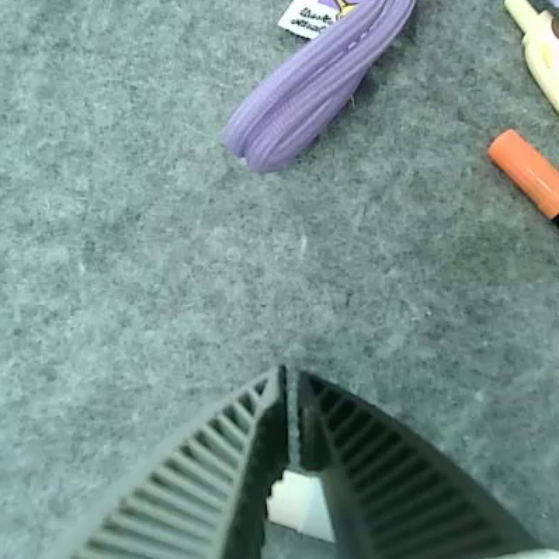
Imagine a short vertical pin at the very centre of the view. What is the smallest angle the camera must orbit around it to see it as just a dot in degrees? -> approx. 15 degrees
